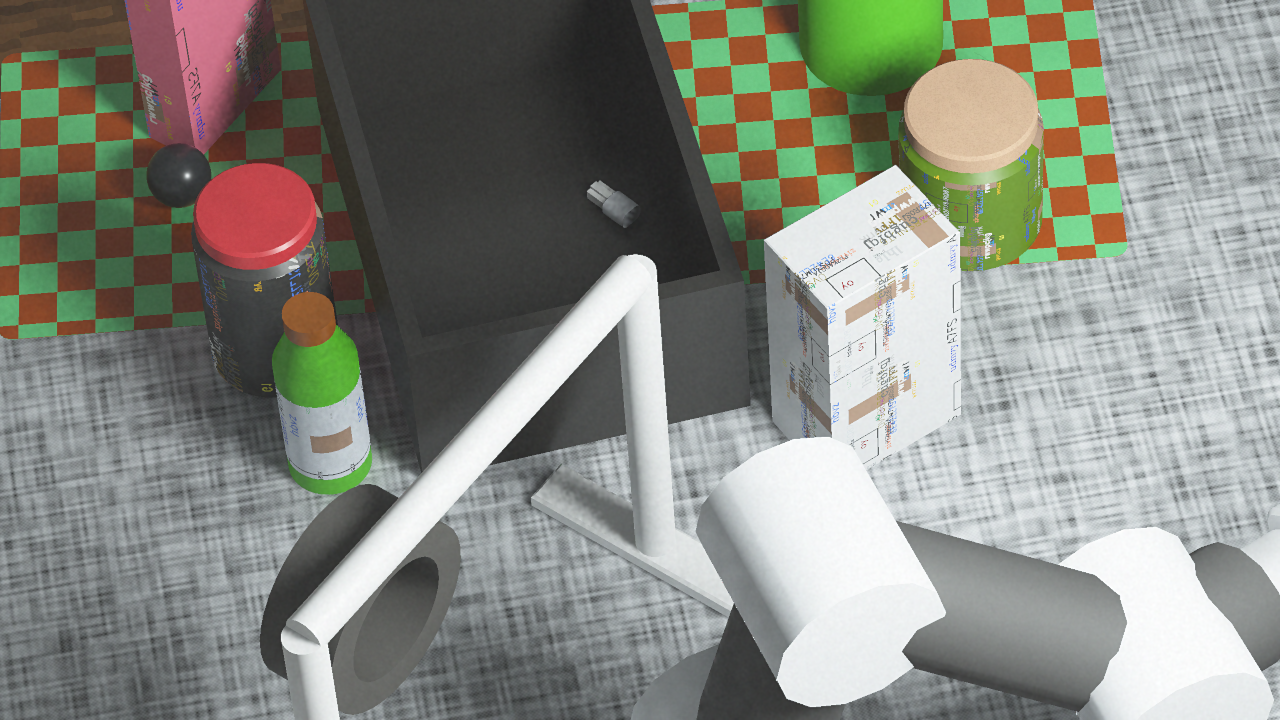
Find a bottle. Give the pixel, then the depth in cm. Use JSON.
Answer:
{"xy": [320, 398], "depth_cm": 330.5}

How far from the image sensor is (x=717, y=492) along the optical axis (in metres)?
2.99

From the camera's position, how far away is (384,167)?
352.5 cm

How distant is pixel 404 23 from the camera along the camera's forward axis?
3504mm

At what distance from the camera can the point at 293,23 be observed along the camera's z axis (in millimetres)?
4656

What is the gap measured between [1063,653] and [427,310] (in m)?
0.60

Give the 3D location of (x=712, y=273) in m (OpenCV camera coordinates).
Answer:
(0.042, -0.050, 3.313)

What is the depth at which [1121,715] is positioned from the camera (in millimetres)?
2997

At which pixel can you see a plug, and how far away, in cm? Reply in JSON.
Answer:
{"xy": [614, 204], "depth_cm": 348.2}

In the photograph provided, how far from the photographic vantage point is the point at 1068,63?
3.55 metres

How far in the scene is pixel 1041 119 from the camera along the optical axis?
11.197ft

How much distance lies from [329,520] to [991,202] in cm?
54.1

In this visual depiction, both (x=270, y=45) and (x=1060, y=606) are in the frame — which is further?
(x=270, y=45)

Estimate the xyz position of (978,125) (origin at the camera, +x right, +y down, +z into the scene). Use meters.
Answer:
(0.200, -0.139, 3.387)

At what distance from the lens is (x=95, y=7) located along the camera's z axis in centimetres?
467.7

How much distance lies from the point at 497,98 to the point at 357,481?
30.3cm

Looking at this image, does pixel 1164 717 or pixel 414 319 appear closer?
pixel 1164 717

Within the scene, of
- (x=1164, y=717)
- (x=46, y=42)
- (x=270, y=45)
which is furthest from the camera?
(x=46, y=42)

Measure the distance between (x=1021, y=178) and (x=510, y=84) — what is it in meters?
0.35
